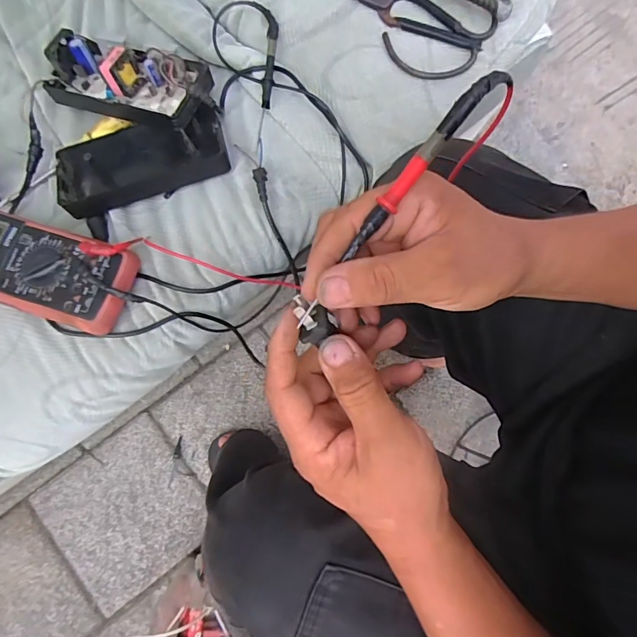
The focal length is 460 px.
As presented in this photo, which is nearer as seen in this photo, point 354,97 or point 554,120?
point 354,97

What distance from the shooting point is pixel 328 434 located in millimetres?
271

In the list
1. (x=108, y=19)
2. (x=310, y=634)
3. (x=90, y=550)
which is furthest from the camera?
(x=90, y=550)

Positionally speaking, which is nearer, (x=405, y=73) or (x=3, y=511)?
(x=405, y=73)

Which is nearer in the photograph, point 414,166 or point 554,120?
point 414,166

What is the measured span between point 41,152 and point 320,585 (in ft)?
1.674

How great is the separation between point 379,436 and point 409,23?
1.389 feet

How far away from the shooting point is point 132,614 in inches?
29.67

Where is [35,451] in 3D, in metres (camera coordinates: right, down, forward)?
(-0.287, 0.135, 0.462)

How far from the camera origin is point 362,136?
0.469m

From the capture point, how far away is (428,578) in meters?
0.262

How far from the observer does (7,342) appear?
44.7 centimetres

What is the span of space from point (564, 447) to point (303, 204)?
33.0cm

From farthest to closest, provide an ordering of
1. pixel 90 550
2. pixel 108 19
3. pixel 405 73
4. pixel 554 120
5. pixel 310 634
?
pixel 554 120 → pixel 90 550 → pixel 108 19 → pixel 405 73 → pixel 310 634

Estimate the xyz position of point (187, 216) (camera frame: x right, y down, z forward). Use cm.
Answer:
(-13.6, -10.6, 47.6)

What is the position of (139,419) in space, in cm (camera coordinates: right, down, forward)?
(-31.7, 17.8, 80.7)

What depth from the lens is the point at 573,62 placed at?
3.030 feet

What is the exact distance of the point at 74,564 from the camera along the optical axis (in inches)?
30.13

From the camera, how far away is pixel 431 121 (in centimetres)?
46.2

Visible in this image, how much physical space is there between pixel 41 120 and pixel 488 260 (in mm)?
519

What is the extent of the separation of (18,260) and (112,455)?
465 mm

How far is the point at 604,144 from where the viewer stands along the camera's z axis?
0.910m

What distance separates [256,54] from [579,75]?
762 millimetres
